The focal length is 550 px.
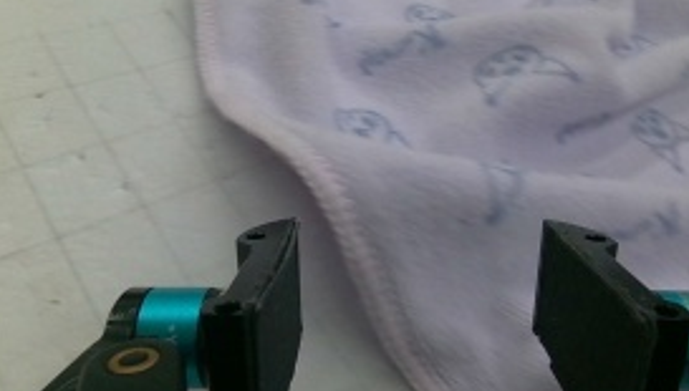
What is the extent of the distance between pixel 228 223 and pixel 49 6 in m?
0.099

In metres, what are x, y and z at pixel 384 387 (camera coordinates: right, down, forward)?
(0.008, 0.040, 0.111)

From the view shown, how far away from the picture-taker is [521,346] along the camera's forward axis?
0.107 m

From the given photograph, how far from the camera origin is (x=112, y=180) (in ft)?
0.459

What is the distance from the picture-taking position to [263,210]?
143mm

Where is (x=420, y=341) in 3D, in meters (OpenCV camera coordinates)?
(0.015, 0.028, 0.102)

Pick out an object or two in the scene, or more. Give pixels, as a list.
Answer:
- cloth (612, 124)

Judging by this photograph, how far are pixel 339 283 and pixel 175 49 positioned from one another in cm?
9.5

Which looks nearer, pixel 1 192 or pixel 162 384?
pixel 162 384

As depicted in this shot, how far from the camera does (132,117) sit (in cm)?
15.5

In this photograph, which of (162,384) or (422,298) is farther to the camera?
(422,298)

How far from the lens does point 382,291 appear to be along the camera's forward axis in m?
0.103

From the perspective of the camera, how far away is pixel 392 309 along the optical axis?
4.05 inches

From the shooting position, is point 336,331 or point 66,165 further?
point 66,165

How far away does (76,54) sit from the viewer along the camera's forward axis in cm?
16.6

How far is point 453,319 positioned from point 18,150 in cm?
11.4

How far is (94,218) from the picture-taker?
0.132 m

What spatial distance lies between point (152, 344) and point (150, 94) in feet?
0.352
